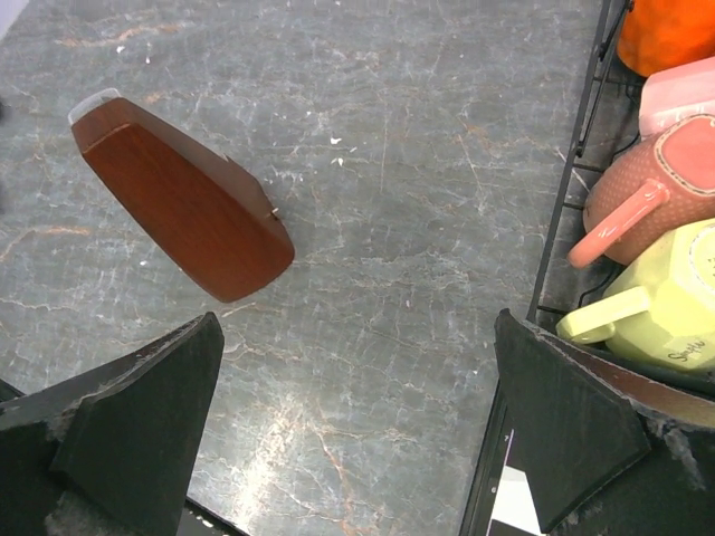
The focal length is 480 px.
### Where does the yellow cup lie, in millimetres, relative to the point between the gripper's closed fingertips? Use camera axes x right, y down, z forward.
[180, -3, 103]

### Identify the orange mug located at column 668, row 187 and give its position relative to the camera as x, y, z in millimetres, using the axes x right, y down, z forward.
[183, -49, 286]

